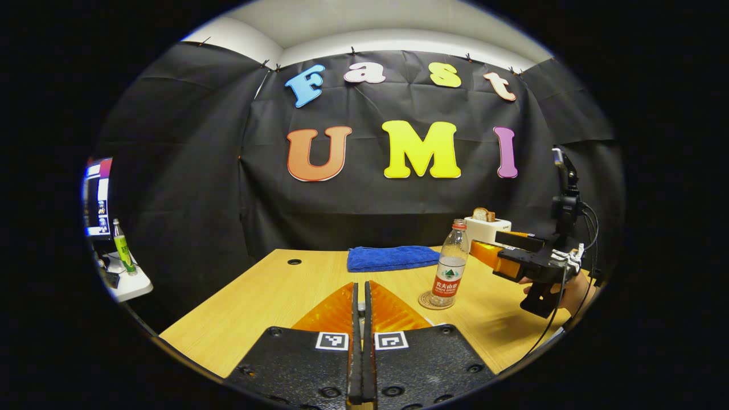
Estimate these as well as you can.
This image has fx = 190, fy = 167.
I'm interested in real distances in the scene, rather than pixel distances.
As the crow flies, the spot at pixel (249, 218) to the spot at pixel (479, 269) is 98 centimeters.
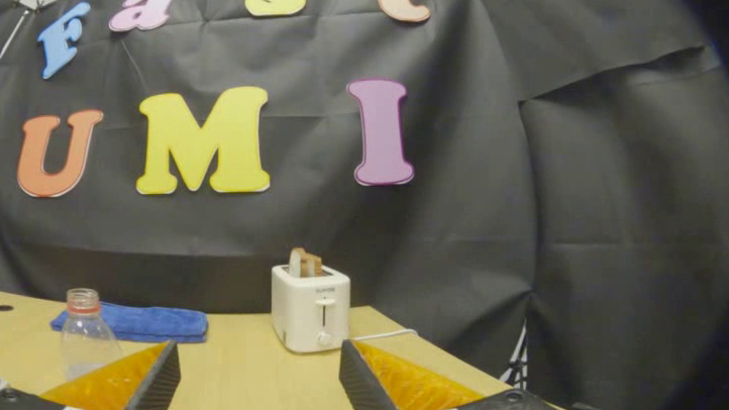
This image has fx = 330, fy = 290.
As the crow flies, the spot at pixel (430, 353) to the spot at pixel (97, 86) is 123 centimeters.
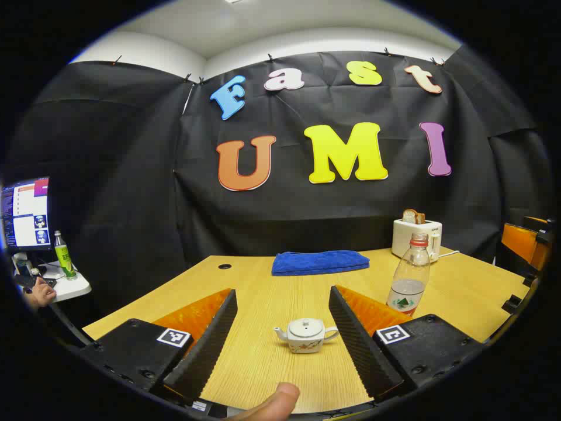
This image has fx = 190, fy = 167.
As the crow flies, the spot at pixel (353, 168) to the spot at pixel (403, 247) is 42 centimeters.
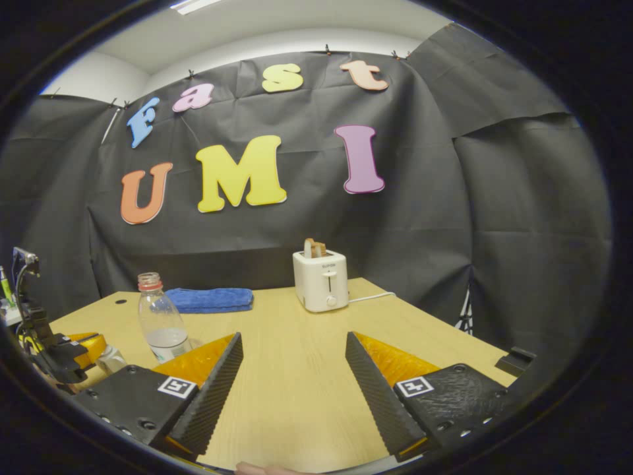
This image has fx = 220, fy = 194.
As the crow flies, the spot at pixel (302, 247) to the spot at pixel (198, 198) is 48 centimeters.
